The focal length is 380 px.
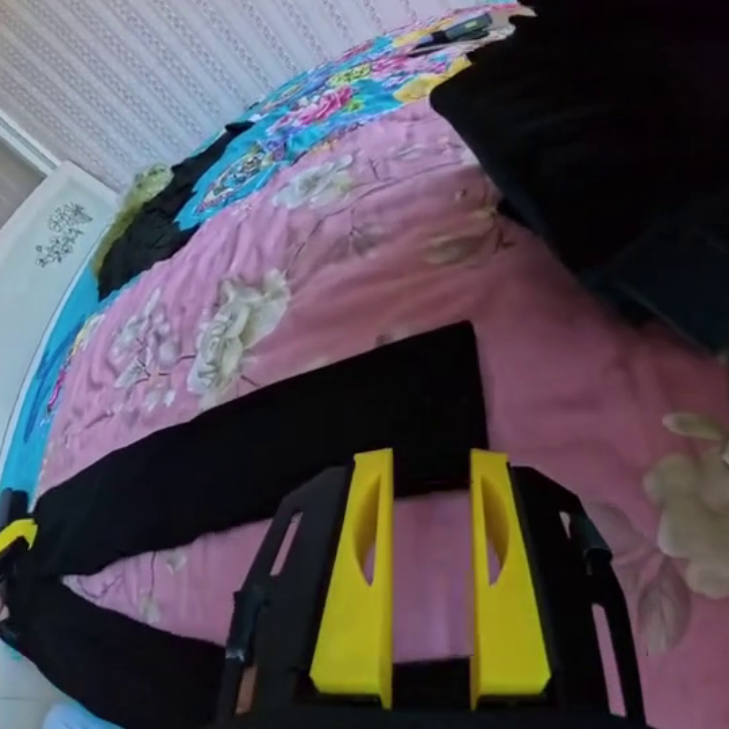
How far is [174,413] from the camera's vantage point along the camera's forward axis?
0.567m

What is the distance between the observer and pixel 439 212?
462mm

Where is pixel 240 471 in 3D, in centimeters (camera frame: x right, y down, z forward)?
(-13.7, 11.0, 39.5)

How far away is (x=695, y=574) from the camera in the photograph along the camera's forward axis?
0.149m

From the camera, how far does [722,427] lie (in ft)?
0.611

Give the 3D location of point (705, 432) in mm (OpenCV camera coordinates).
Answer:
(236, 35, 192)

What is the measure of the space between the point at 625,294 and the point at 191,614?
530mm

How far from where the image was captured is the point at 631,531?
0.185 m

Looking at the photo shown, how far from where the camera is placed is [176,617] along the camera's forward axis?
0.360 metres

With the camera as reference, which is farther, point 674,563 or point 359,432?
point 359,432

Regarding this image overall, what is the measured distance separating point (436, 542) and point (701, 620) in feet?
0.640

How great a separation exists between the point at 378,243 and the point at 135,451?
0.481 meters

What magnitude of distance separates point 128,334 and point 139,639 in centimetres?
69.6

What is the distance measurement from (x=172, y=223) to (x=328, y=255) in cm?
97.5

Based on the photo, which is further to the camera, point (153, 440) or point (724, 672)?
point (153, 440)

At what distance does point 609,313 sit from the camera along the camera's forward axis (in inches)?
10.92

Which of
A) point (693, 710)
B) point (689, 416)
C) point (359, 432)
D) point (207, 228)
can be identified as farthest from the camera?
point (207, 228)

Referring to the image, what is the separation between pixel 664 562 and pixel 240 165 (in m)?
1.364

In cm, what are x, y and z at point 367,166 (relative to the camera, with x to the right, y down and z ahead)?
(-0.5, -33.4, 61.4)

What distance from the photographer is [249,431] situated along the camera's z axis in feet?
1.367

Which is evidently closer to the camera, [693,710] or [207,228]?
[693,710]

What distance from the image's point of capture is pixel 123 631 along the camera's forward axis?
1.295 ft

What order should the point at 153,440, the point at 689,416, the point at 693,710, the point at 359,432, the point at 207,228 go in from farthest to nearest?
the point at 207,228 → the point at 153,440 → the point at 359,432 → the point at 689,416 → the point at 693,710
